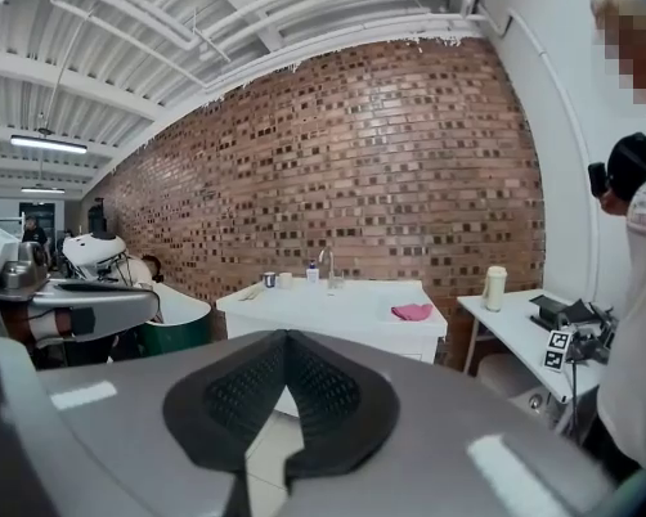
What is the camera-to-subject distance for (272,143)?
1.223 m

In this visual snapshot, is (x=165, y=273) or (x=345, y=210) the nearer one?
(x=345, y=210)

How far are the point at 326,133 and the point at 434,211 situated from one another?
2.714 feet

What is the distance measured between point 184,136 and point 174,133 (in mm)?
250

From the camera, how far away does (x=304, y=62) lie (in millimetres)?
1062

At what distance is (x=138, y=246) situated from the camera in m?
1.869

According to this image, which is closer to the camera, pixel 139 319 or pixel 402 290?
pixel 139 319

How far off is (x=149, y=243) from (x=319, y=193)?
2.140m

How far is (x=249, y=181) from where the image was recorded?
131.2cm

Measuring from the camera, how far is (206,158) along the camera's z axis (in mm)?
1389

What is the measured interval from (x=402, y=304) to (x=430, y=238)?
42.7 centimetres

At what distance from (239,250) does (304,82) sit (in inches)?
54.37

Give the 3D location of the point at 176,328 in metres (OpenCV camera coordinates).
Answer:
(-1.037, 0.549, 1.157)

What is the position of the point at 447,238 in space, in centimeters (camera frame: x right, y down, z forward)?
(71.8, -9.9, 105.4)

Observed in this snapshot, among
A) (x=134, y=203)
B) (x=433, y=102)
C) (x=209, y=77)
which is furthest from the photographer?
(x=134, y=203)

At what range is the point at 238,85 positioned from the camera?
47.84 inches

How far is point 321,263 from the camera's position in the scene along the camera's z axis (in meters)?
1.265

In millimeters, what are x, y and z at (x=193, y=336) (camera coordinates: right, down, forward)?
(-983, 644, 1286)

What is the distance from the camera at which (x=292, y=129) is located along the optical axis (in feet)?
3.839

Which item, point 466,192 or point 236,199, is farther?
point 236,199

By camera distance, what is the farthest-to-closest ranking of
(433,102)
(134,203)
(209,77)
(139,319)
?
(134,203) → (209,77) → (433,102) → (139,319)

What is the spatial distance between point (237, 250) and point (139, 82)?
7.528 ft

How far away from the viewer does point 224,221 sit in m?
1.416
